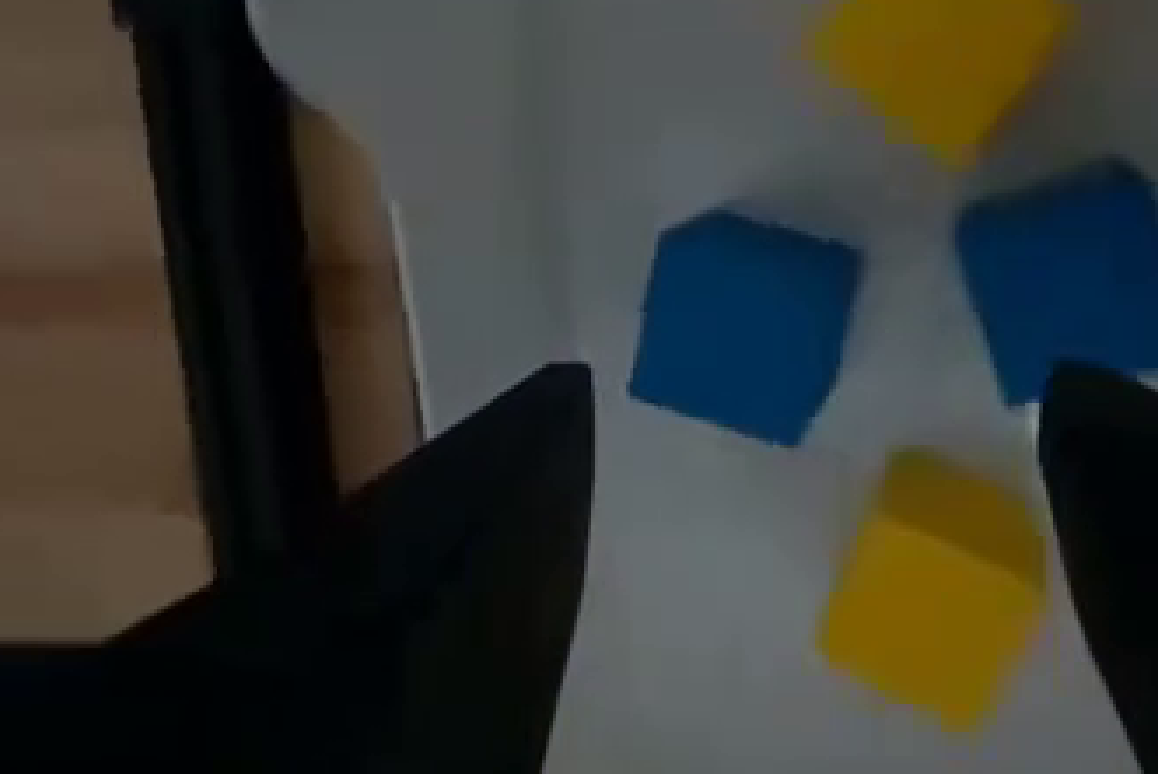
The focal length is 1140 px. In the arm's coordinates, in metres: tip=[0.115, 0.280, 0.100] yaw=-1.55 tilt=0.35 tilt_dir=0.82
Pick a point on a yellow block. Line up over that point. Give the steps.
Yellow block: at (939, 593)
Spot straight below the gripper: (925, 265)
Gap right in the picture ≈ 0.006 m
Gap up in the picture ≈ -0.049 m
Picture right, in the arm's axes = (cos(yaw), sin(yaw)) = (cos(-1.55), sin(-1.55)) = (0.021, -1.000)
Picture up, in the arm's axes = (-sin(yaw), cos(yaw)) = (1.000, 0.021)
Move = gap right × picture right + gap up × picture up = 0.006 × (0.021, -1.000) + (-0.049) × (1.000, 0.021) = (-0.049, -0.007) m
Goal = tip + move = (0.115, 0.280) + (-0.049, -0.007) = (0.066, 0.273) m
Distance to move = √((-0.049)² + (-0.007)²) = 0.049 m
Lined up before moving (within 0.02 m)? 0.049 ≥ 0.02, so no
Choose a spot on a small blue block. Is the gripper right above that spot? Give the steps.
Small blue block: at (753, 285)
Spot straight below the gripper: (925, 265)
Gap right in the picture ≈ -0.026 m
Gap up in the picture ≈ 0.000 m
Picture right, in the arm's axes = (cos(yaw), sin(yaw)) = (cos(-1.55), sin(-1.55)) = (0.021, -1.000)
Picture up, in the arm's axes = (-sin(yaw), cos(yaw)) = (1.000, 0.021)
Move = gap right × picture right + gap up × picture up = -0.026 × (0.021, -1.000) + 0.000 × (1.000, 0.021) = (-0.001, 0.026) m
Goal = tip + move = (0.115, 0.280) + (-0.001, 0.026) = (0.114, 0.306) m
Distance to move = √((-0.001)² + 0.026²) = 0.026 m
Lined up (within 0.02 m)? 0.026 ≥ 0.02, so no
